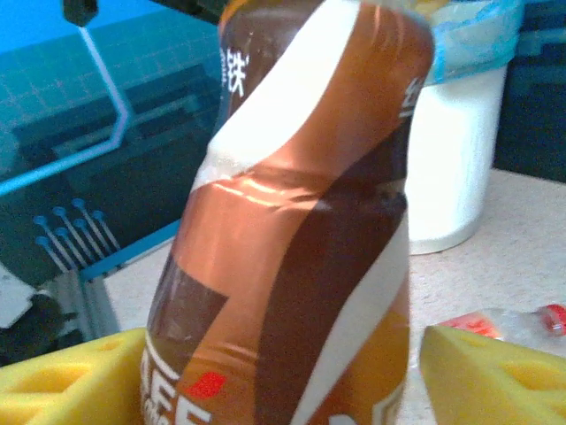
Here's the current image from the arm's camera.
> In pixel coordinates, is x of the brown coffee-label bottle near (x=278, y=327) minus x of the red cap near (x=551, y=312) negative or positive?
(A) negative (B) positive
A
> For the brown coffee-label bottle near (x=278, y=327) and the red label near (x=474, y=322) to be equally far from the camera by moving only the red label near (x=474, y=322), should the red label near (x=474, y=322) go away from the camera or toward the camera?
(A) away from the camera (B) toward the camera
B
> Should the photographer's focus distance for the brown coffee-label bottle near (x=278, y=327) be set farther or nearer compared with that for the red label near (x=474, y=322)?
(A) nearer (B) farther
A
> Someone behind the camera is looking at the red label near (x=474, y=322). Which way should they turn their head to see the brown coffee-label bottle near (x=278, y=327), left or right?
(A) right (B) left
B
